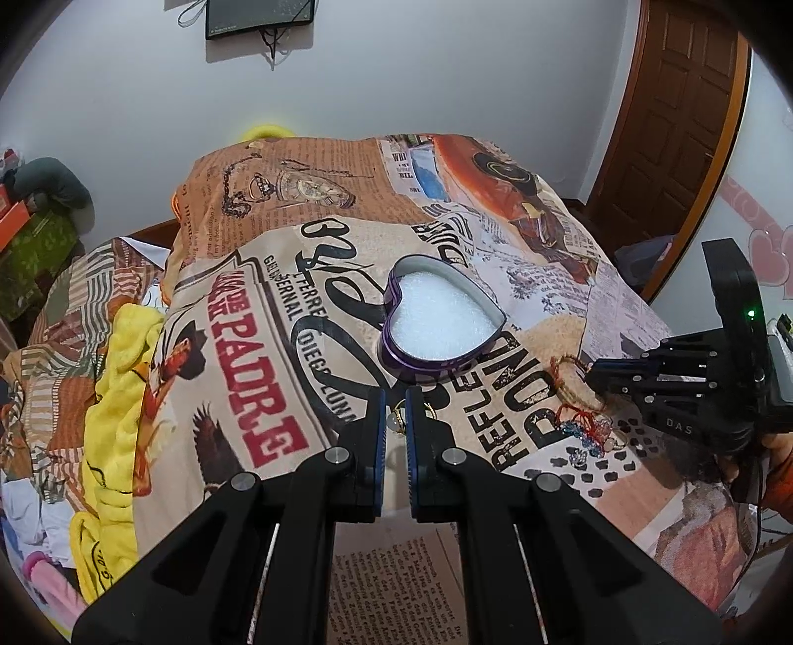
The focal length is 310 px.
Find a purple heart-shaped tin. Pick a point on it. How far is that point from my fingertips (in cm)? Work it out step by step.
Where the fingertips would meet: at (396, 399), depth: about 13.1 cm
Purple heart-shaped tin: at (406, 366), depth: about 21.0 cm
Ahead = object depth - fingertip depth = 21.0 - 13.1 = 7.9 cm
Right of the fingertips: about 0.6 cm
Down from the fingertips: about -0.2 cm
Total distance = sqrt(ahead^2 + right^2 + down^2) = sqrt(7.9^2 + 0.6^2 + (-0.2)^2) = 7.9 cm
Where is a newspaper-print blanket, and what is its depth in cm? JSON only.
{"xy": [293, 233], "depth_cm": 34.7}
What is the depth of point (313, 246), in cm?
31.8
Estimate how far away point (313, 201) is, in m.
0.433
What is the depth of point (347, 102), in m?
1.028
